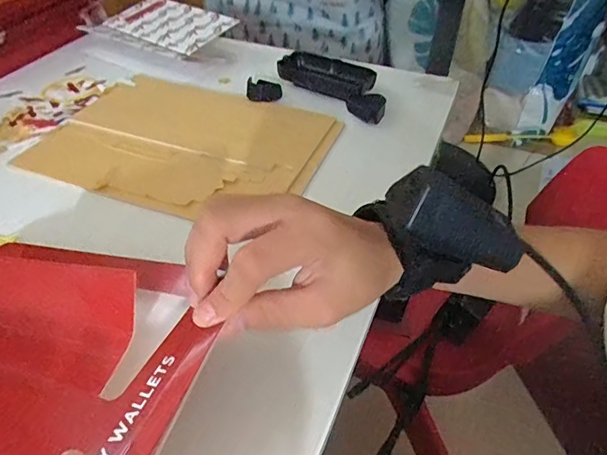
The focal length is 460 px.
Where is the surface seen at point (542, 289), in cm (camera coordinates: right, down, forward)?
(14.7, 3.8, 28.2)

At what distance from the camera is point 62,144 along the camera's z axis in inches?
16.85

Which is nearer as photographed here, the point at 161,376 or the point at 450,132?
the point at 161,376

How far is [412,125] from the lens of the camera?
1.612 ft

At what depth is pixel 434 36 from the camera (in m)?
1.21

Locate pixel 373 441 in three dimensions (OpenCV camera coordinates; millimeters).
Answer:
(114, 351, 750)

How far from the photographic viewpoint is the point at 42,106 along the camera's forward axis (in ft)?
1.60

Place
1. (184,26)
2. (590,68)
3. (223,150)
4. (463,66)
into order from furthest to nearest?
(590,68), (463,66), (184,26), (223,150)

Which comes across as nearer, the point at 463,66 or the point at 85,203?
the point at 85,203

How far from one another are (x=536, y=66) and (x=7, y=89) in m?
1.33

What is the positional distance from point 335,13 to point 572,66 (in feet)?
2.43

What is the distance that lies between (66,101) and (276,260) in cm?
42.1

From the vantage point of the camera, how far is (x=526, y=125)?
145.8 cm

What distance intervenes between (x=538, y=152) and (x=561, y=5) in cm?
43.3

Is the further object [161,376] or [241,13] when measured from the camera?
[241,13]

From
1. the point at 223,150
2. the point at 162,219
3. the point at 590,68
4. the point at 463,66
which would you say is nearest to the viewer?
the point at 162,219

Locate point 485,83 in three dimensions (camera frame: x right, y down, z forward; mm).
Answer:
(544, -429, 1368)

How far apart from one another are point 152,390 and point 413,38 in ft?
4.38

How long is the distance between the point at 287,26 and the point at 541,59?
72.9 centimetres

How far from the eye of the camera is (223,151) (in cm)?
42.1

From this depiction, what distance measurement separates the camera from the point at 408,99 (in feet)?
1.69

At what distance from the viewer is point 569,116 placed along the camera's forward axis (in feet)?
4.81

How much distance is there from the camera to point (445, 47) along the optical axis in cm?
120.7
